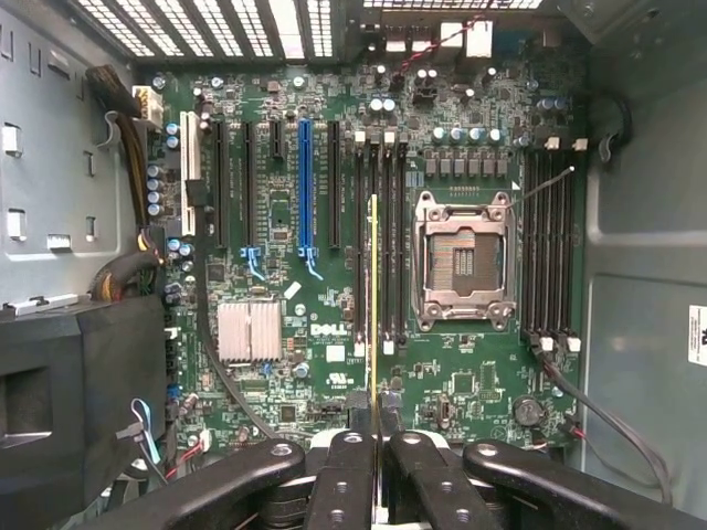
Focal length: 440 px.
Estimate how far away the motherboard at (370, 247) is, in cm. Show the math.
True size ≈ 30.4 cm
Endpoints: (170, 249), (582, 245)
Apparent size = sqrt((582 - 170)^2 + (249 - 245)^2) = 412 px
Depth = focal length * true size / apparent size = 440 * 30.4 / 412 = 32.5 cm
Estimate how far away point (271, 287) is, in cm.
32.2
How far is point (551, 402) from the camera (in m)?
0.333
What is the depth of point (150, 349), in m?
0.277
